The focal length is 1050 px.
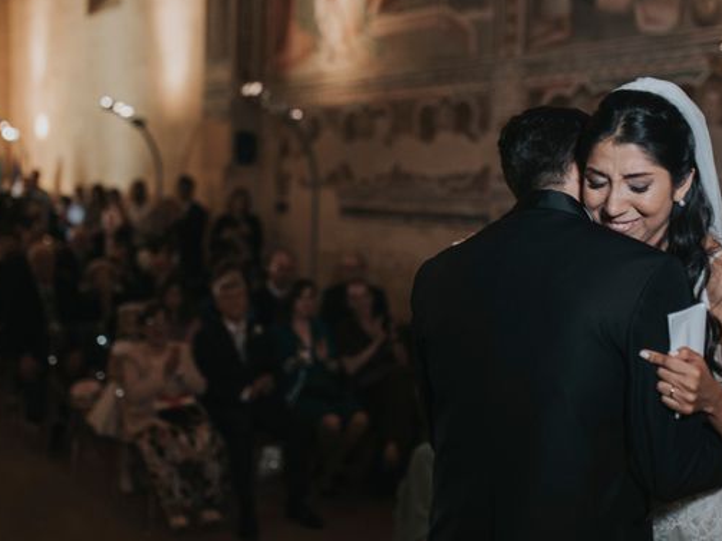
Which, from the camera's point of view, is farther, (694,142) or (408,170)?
(408,170)

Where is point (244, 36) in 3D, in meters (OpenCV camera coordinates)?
(-1.58, -3.17, 14.17)

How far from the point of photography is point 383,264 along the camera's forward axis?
1161 centimetres

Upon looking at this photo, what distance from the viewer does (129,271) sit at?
415 inches

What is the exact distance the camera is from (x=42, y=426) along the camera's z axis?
9046mm

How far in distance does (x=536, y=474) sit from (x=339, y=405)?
17.8 feet

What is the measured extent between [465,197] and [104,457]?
4.46 metres

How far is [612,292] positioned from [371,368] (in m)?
5.86

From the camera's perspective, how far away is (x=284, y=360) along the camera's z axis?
7.39m

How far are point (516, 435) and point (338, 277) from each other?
8.01 meters

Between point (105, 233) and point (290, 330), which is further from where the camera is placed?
point (105, 233)

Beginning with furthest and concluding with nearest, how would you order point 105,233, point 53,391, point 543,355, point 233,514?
1. point 105,233
2. point 53,391
3. point 233,514
4. point 543,355

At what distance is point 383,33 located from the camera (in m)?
11.7

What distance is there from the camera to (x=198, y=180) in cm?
1522

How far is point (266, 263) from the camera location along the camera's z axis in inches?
518

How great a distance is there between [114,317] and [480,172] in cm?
373

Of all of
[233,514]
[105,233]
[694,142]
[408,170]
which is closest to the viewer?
[694,142]

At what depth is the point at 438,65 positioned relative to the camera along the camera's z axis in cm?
1082

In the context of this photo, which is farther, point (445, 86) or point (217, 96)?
point (217, 96)

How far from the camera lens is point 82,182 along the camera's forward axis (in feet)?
70.3

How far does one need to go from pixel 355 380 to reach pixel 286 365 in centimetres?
57

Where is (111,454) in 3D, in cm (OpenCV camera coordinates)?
(-186, 137, 779)

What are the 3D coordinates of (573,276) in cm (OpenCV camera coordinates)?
(39, 1, 192)
